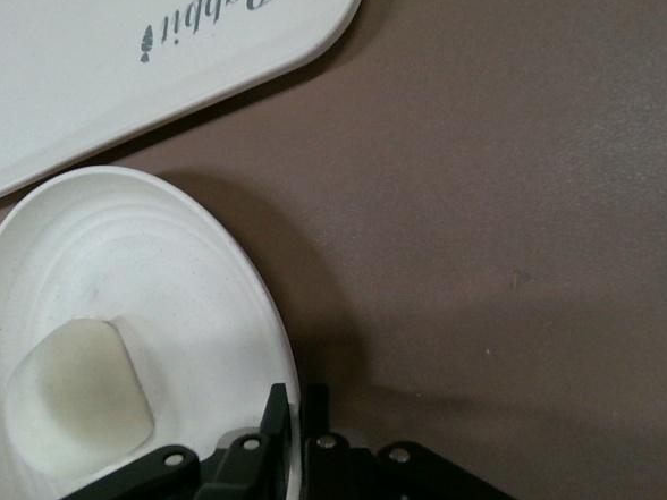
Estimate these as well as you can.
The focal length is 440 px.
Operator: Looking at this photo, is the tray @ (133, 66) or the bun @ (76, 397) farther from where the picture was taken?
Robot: tray
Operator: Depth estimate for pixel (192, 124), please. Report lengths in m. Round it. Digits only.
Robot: 0.19
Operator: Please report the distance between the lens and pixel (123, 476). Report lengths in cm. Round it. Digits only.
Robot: 10
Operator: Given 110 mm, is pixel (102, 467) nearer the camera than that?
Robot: No.
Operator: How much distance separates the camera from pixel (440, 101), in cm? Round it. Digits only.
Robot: 15
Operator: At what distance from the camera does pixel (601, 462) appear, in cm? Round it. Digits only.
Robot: 13
